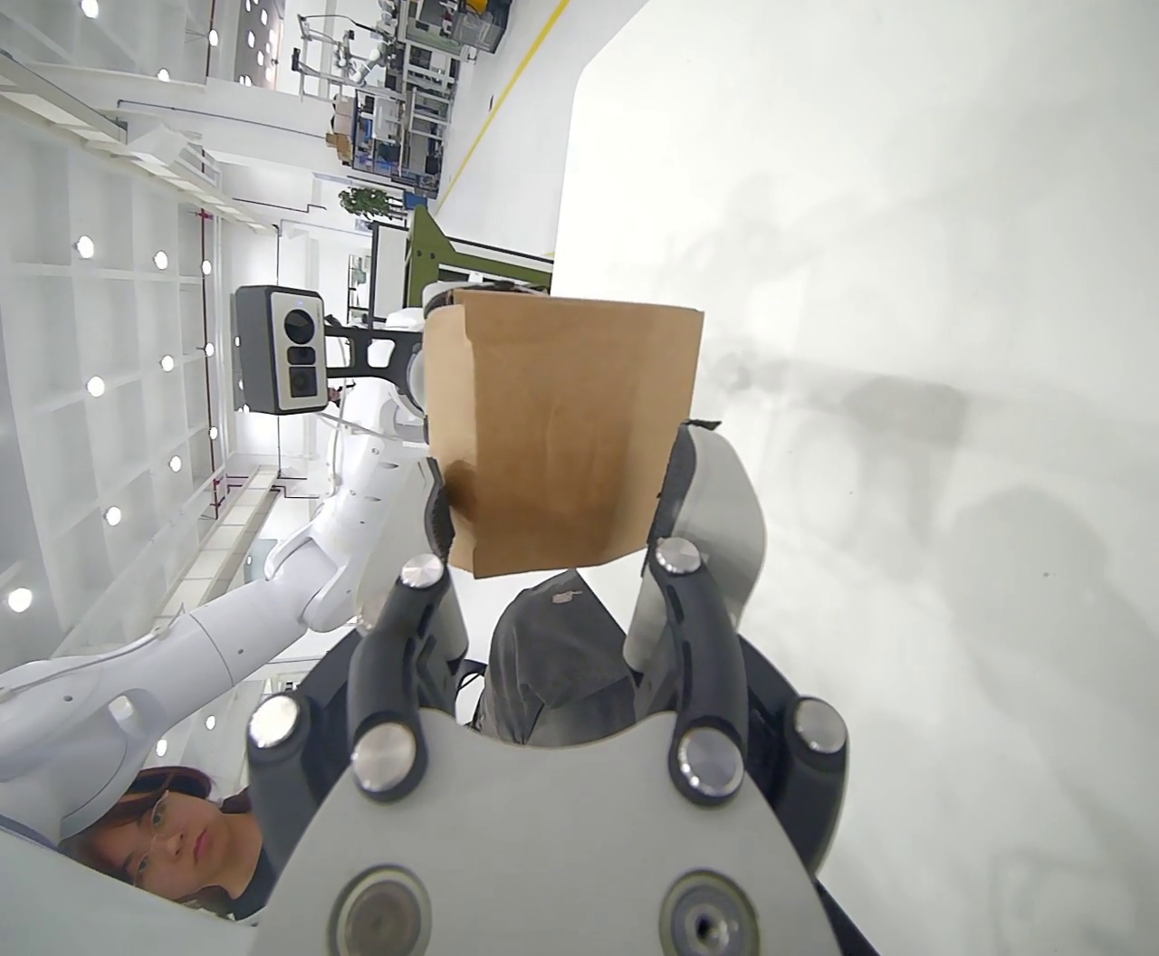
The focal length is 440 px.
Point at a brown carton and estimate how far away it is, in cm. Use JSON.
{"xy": [557, 406], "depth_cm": 11.6}
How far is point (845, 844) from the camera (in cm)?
21.3
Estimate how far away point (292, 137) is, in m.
3.262
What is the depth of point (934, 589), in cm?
18.2
